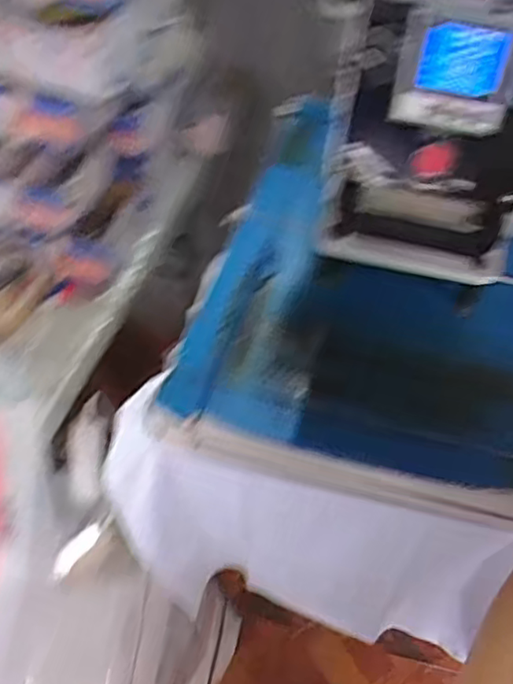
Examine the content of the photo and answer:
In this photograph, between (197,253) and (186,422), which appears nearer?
(186,422)

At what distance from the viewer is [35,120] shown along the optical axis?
0.904m

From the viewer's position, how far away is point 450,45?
17.48 inches

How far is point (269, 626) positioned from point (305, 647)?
0.091m

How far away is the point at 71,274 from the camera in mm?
932

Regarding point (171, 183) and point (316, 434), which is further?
point (171, 183)

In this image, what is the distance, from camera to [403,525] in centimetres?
67.5

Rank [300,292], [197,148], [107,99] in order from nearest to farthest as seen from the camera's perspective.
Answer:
[300,292]
[107,99]
[197,148]

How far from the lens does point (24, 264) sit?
92.5 cm

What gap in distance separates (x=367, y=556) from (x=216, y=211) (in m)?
0.901

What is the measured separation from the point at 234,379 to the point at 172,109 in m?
0.662

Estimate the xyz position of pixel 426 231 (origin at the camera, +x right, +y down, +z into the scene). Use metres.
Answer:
(0.134, -0.085, 0.491)

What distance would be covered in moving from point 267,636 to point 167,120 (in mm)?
1057

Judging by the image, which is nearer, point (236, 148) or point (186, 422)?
point (186, 422)

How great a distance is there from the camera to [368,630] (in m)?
0.870

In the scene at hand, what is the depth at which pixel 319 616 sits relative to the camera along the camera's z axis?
0.890 m

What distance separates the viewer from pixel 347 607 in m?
0.844

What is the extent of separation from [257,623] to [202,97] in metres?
1.076

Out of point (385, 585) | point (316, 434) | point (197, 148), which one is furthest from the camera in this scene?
point (197, 148)

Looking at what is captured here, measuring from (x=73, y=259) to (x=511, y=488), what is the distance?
2.245 feet

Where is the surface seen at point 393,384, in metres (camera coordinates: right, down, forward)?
(0.135, 0.043, 0.595)

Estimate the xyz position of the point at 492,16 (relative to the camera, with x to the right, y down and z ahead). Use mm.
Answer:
(156, -213, 429)

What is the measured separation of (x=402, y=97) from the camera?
1.517ft
